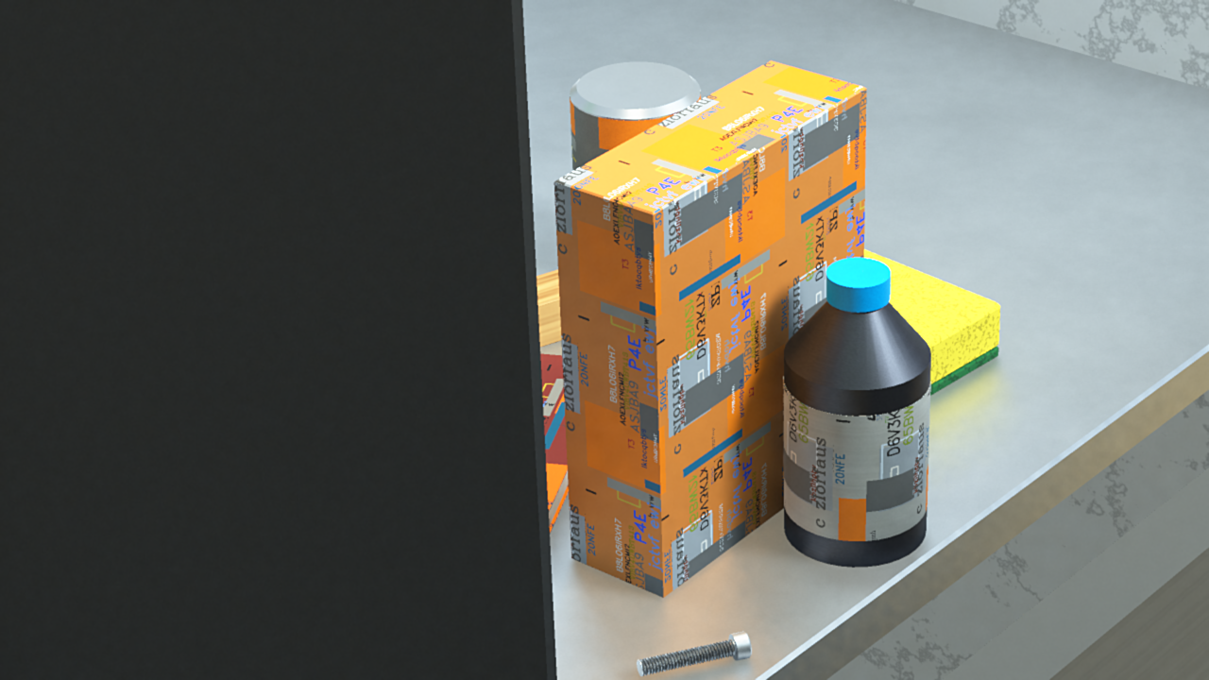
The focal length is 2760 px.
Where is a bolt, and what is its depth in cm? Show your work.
Position in the image: (698, 654)
Edges: (637, 668), (750, 643)
Span in pixels = √((750 − 637)² + (668 − 643)²) = 116 px
Real span ≈ 5.3 cm
Distance = focal length × real span / span in pixels = 2760 × 5.3 / 116 = 126.1 cm
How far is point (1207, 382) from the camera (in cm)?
150.6
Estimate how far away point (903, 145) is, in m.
1.729
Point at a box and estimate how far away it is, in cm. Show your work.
Position in the image: (697, 314)
Edges: (710, 94), (710, 562)
Span in pixels = 562 − 94 = 468 px
Real span ≈ 22.4 cm
Distance = focal length × real span / span in pixels = 2760 × 22.4 / 468 = 132.1 cm
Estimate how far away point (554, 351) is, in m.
1.514
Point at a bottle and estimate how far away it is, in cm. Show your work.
Position in the image: (857, 424)
Edges: (857, 258), (857, 567)
Span in pixels = 567 − 258 = 309 px
Real span ≈ 15.0 cm
Distance = focal length × real span / span in pixels = 2760 × 15.0 / 309 = 134.0 cm
